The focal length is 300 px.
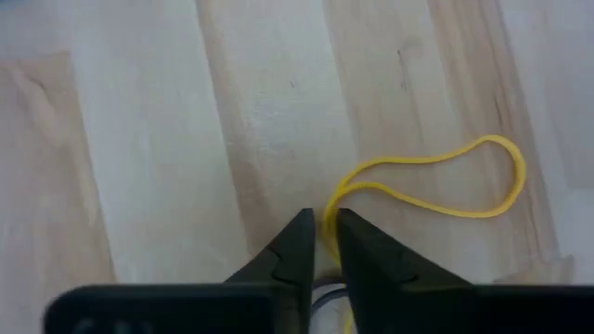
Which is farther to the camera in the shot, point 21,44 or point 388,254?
point 21,44

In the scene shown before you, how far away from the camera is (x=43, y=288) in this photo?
92mm

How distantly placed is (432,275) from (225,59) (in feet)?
0.29

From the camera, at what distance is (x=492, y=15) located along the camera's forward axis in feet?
0.40

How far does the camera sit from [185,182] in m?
0.10

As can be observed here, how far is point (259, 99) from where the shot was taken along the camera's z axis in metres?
0.10

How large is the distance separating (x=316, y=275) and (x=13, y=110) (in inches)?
4.35

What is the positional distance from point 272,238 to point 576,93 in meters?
0.14

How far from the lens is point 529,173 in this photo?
12.0cm

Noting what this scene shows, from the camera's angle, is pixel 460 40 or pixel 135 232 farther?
pixel 460 40

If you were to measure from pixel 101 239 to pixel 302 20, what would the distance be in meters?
0.10

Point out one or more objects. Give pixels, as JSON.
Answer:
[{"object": "thin yellow band", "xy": [436, 181]}]

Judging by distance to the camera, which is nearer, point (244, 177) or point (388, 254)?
point (388, 254)

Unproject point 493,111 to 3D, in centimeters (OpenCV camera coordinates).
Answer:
(7.7, -2.3, 11.9)

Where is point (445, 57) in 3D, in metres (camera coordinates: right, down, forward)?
(0.057, -0.044, 0.116)

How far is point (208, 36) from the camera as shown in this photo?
10.2 cm

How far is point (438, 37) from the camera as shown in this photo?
11.6cm

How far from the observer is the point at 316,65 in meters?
0.11
